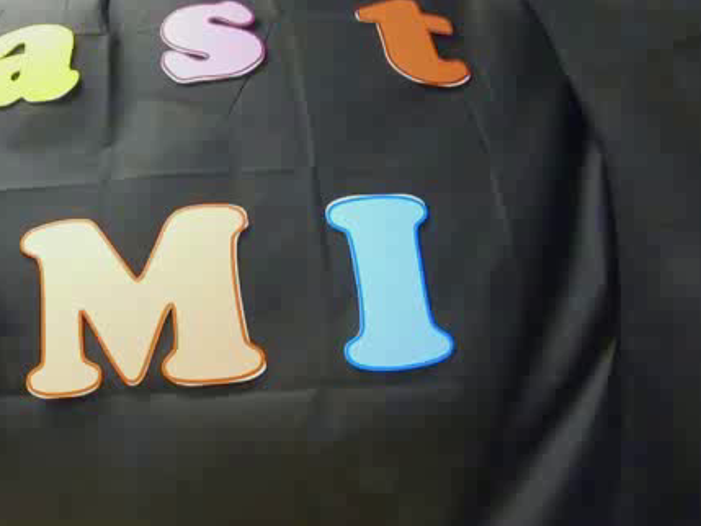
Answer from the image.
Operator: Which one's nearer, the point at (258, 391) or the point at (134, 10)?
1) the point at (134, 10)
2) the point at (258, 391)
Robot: 2
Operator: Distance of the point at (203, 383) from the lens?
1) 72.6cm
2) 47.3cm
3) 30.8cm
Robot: 1
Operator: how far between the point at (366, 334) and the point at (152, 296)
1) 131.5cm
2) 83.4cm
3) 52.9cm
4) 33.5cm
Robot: 4
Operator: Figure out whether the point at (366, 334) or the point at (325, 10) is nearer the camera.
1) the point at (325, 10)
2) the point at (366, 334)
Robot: 2
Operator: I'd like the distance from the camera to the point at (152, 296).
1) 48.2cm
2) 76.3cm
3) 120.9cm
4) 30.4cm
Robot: 2
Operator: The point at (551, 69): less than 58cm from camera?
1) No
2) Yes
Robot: 1
